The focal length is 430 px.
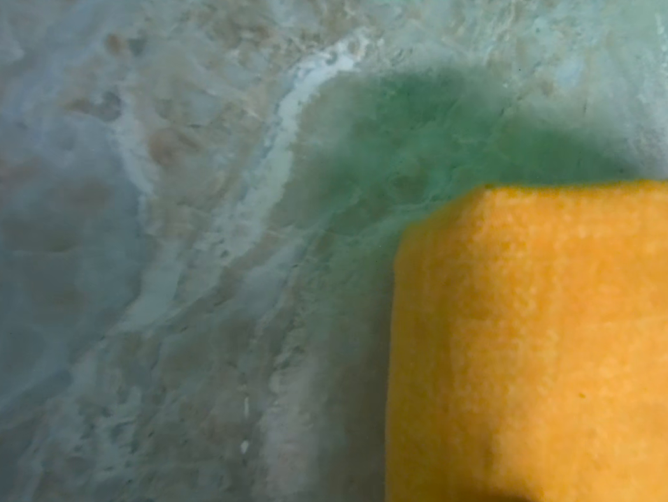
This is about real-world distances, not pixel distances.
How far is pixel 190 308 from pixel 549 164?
11.4 cm

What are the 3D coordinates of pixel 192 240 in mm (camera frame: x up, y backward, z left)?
(2, -111, 33)

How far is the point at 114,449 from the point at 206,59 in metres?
0.089

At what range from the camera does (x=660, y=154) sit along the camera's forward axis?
0.144 metres

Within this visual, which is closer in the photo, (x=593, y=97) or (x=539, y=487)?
(x=539, y=487)

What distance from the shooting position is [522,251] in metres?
0.083

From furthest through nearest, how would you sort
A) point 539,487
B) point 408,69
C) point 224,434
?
1. point 408,69
2. point 224,434
3. point 539,487

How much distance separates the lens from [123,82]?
0.113m

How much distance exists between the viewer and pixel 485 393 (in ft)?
0.265

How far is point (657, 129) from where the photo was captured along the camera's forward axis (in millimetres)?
145

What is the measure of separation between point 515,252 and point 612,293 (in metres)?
0.027

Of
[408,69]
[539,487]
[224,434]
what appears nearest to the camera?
[539,487]

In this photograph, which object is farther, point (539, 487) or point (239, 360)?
point (239, 360)

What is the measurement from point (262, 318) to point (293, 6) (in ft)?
0.256

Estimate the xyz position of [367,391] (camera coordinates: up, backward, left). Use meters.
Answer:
(-0.036, -0.112, -0.009)

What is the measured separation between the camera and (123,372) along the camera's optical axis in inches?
4.13

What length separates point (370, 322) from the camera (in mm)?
115

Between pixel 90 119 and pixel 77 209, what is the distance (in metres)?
0.020

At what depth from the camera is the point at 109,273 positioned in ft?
0.353

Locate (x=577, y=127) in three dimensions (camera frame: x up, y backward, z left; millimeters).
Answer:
(39, -137, -83)

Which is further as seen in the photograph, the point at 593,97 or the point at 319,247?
the point at 593,97

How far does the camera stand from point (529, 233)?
0.274 feet

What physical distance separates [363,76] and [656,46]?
4.65 inches
